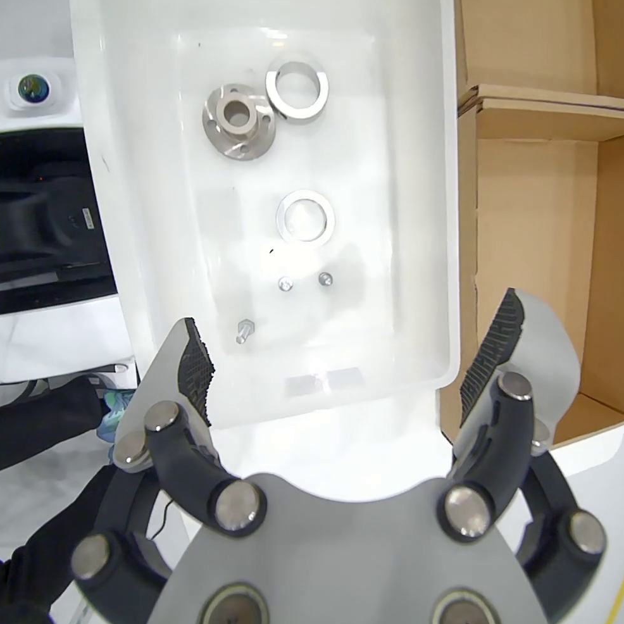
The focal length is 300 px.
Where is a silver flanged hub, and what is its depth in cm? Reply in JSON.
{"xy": [237, 116], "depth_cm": 22.9}
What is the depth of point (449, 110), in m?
0.190
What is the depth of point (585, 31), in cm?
29.3
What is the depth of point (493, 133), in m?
0.278
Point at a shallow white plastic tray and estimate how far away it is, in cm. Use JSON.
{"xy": [195, 243], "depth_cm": 25.9}
